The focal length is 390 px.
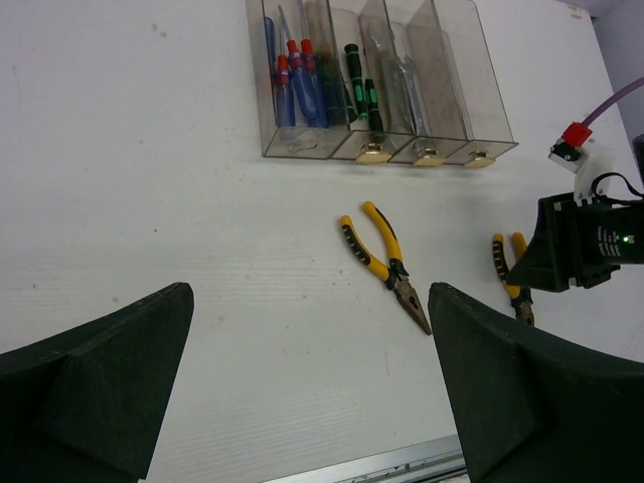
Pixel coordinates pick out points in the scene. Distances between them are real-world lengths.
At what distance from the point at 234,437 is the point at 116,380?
0.937ft

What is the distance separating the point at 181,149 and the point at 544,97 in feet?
1.923

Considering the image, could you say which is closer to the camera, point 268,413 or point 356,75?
point 268,413

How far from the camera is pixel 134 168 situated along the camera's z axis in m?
0.369

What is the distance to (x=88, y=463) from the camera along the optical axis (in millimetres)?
86

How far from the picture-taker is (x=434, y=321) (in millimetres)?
143

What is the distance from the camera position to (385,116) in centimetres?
49.0

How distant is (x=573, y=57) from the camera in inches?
27.69

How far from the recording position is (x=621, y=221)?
352 mm

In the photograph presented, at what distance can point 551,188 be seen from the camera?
1.944 ft

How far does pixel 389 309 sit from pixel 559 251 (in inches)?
7.16

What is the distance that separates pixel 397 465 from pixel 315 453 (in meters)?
0.092

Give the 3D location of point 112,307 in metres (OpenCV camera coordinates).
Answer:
(-0.182, 0.052, 0.334)

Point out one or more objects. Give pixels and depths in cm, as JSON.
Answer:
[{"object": "bins", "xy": [452, 82], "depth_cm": 48.3}]

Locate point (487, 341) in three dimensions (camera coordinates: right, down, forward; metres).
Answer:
(0.040, 0.023, 0.096)

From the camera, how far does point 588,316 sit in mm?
552

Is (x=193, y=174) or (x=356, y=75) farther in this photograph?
(x=356, y=75)
